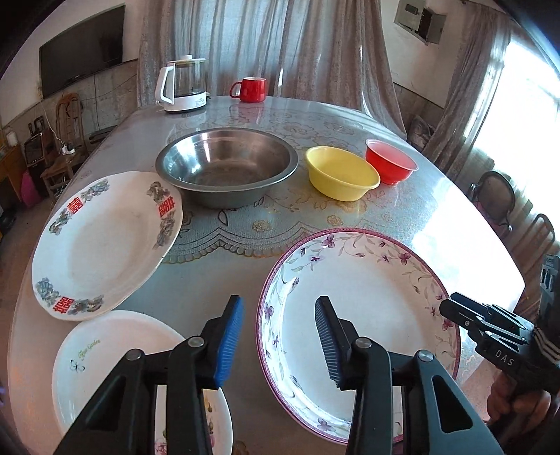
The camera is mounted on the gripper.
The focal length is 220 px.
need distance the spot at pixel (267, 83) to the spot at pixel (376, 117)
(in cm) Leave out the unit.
101.1

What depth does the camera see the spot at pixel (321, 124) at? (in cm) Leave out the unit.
53.7

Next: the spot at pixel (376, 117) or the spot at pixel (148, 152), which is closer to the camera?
spot at pixel (148, 152)

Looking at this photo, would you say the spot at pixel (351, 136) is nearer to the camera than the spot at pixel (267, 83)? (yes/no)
yes

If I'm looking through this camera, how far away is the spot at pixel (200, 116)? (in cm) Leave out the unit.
47.5

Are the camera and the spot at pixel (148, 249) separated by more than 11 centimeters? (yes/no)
yes

